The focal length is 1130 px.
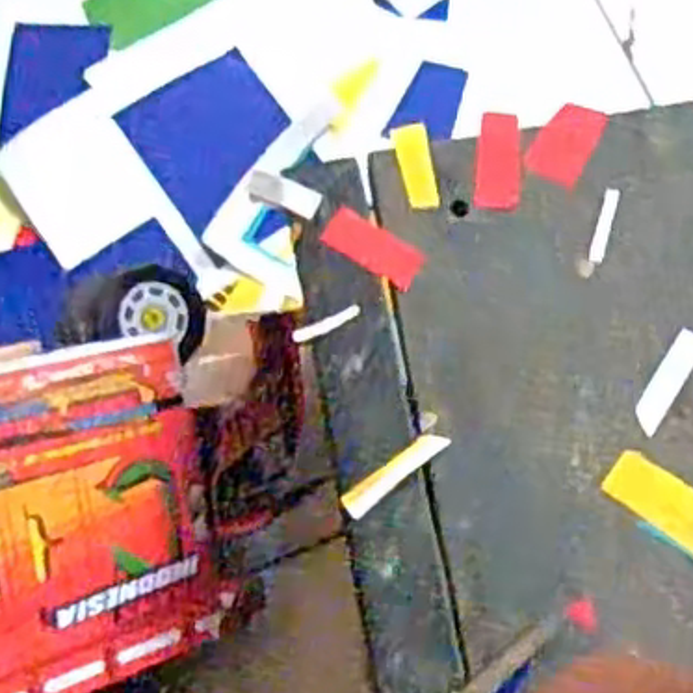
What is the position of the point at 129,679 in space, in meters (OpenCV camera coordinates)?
(-0.089, 0.138, 0.484)

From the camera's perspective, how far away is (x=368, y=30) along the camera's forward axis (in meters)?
0.701

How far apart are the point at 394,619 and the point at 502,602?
3.9 cm

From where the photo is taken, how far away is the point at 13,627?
0.449 metres

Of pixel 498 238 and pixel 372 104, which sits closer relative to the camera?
pixel 498 238

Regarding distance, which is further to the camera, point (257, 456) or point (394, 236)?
point (257, 456)

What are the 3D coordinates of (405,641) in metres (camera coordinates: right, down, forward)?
(0.022, 0.106, 0.407)

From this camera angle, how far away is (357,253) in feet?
1.461

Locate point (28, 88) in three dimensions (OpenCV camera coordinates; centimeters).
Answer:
(-18.8, -15.4, 69.1)

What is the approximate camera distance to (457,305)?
44.1 cm

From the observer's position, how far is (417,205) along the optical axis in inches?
17.69

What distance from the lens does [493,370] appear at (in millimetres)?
434

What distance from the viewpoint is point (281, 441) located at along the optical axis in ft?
1.756

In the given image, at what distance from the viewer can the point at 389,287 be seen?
1.450 feet

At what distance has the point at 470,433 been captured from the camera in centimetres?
42.7

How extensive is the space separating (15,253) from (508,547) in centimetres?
38.1

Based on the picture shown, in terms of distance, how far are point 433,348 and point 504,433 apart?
4.3cm

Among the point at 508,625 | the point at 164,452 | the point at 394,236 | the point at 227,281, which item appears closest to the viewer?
the point at 508,625

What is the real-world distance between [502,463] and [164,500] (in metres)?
0.153

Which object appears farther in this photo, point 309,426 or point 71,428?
point 309,426

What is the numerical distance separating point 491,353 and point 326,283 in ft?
0.233

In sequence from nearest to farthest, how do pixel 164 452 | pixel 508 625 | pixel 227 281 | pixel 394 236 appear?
pixel 508 625 → pixel 394 236 → pixel 164 452 → pixel 227 281

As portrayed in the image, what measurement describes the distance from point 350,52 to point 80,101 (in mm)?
164
